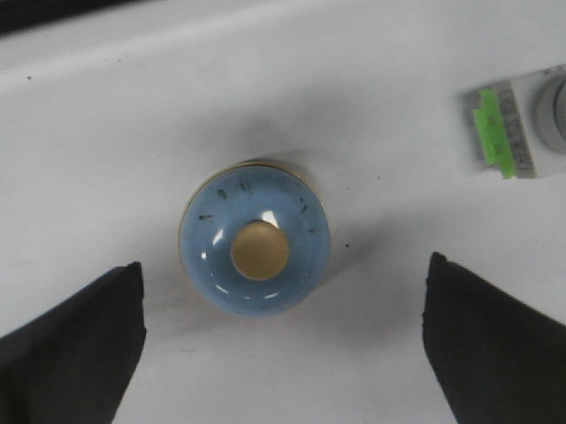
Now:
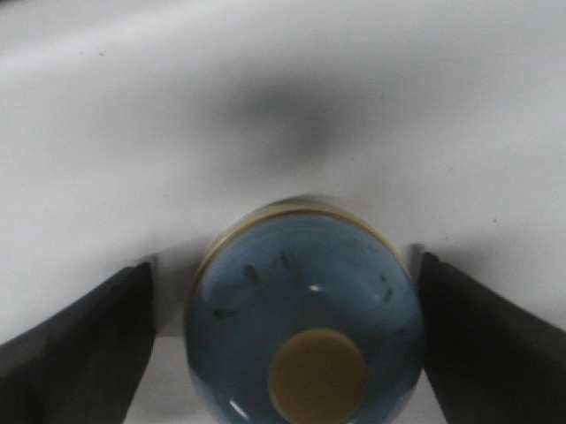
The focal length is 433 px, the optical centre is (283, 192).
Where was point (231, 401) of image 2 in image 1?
[203, 268]
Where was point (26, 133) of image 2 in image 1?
[66, 114]
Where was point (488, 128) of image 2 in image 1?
[377, 118]
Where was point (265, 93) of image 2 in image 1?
[230, 91]
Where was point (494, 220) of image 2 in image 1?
[381, 179]
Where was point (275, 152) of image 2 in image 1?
[236, 130]
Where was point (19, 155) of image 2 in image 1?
[62, 128]
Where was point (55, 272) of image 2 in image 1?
[84, 208]
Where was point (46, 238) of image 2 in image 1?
[78, 185]
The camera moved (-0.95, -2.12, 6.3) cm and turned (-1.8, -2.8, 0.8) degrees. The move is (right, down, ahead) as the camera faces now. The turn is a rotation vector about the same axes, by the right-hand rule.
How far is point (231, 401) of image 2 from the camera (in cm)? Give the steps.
Match in image 1: (203, 268)
Lens distortion: small
With the camera's turn undone = (203, 268) rotated by (1.8, 2.8, -0.8) degrees = (226, 254)
Shift in y = 254 - 401 = -147 px
Pixels from centre = 254 - 192 = 62 px
Depth = (focal length × move down - pixels from centre × move ahead) / shift = (433 × (-2.12) - 62 × 6.3) / (-147) = (-917.96 - 390.6) / (-147) = -1308.56 / (-147) = 8.9 cm
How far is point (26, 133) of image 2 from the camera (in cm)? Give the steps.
Match in image 1: (66, 114)
Lens distortion: small
With the camera's turn undone = (66, 114) rotated by (1.8, 2.8, -0.8) degrees = (90, 105)
Shift in x = 90 - 26 = 64 px
Pixels from centre = 90 - 283 = -193 px
Depth = (focal length × move right - pixels from centre × move ahead) / shift = (433 × (-0.95) - (-193) × 6.3) / 64 = (-411.35 - (-1215.9)) / 64 = 804.55 / 64 = 12.6 cm
